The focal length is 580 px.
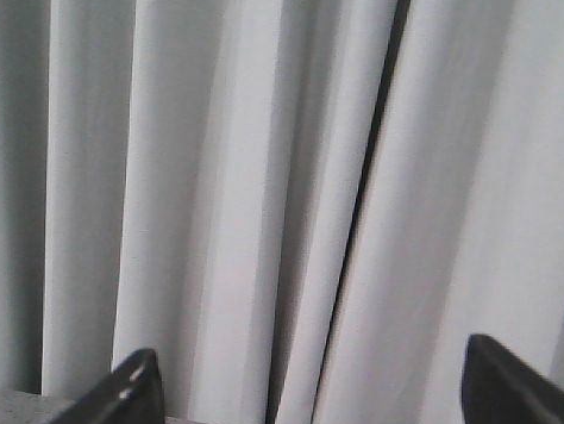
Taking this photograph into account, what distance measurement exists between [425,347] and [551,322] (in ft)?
0.461

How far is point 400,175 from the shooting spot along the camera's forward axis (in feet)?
1.978

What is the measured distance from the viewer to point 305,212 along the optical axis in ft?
2.141

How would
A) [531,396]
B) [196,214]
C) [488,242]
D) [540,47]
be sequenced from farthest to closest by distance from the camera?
1. [196,214]
2. [488,242]
3. [540,47]
4. [531,396]

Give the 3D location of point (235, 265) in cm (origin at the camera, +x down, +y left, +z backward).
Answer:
(5.9, 5.2, -64.8)

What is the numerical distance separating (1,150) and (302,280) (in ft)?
1.190

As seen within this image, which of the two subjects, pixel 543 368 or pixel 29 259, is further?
pixel 29 259

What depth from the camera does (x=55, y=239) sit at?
2.224ft

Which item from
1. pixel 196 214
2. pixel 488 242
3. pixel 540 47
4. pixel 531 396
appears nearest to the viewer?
pixel 531 396

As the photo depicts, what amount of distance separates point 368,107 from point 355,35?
2.86 inches

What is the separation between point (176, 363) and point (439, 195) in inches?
14.65

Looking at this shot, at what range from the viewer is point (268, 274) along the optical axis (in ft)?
2.107

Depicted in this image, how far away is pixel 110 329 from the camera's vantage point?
28.46 inches

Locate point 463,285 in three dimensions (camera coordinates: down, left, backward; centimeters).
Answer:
(8.2, -20.4, -65.1)

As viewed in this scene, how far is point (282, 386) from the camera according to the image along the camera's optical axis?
67.2cm

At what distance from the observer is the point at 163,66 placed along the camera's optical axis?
0.621 metres

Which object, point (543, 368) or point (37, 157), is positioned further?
point (37, 157)

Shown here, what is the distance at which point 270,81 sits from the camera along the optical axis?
60.0 cm

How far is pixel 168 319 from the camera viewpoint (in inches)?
27.44

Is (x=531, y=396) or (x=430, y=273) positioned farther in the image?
(x=430, y=273)

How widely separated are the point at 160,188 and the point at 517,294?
403 millimetres

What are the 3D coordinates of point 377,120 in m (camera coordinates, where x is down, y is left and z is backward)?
(-0.097, -0.102, -0.623)

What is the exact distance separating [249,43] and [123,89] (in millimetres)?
154
